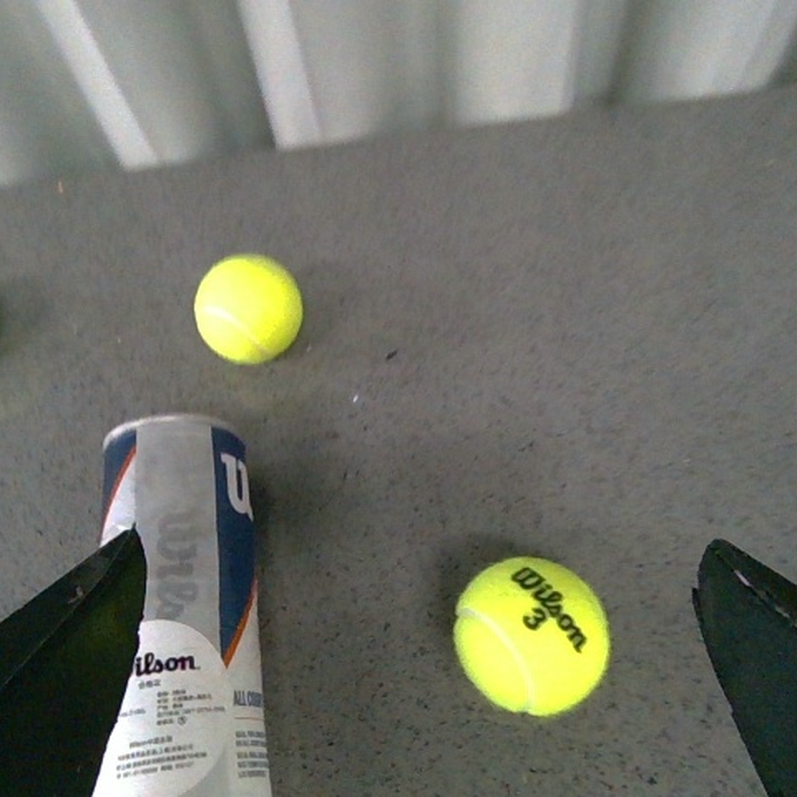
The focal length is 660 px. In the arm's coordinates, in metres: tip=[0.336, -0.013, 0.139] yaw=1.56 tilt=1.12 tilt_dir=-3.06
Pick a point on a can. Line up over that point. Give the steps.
Can: at (191, 731)
Going straight down, the gripper lands at: (459, 749)
Gap right in the picture ≈ -0.105 m
Gap up in the picture ≈ 0.000 m
Picture right, in the arm's axes = (cos(yaw), sin(yaw)) = (cos(1.56), sin(1.56)) = (0.011, 1.000)
Picture up, in the arm's axes = (-sin(yaw), cos(yaw)) = (-1.000, 0.011)
Move = gap right × picture right + gap up × picture up = -0.105 × (0.011, 1.000) + 0.000 × (-1.000, 0.011) = (-0.001, -0.105) m
Target = tip + move = (0.336, -0.013) + (-0.001, -0.105) = (0.335, -0.118) m
Length of the move = √((-0.001)² + (-0.105)²) = 0.105 m
Lined up to begin with (within 0.02 m)? 0.105 ≥ 0.02, so no
